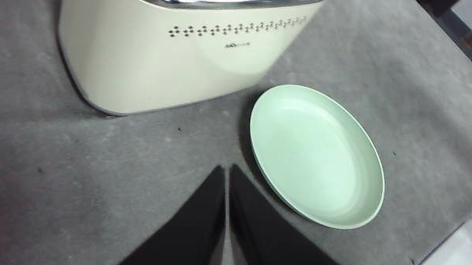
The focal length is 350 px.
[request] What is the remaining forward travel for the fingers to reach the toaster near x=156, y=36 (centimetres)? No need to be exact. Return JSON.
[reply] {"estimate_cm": 18}
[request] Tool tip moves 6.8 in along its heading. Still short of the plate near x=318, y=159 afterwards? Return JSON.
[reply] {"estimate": true}
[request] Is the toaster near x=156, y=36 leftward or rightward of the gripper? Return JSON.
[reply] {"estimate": "left"}
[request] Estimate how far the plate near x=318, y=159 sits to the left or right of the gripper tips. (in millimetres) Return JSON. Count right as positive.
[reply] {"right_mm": 121}
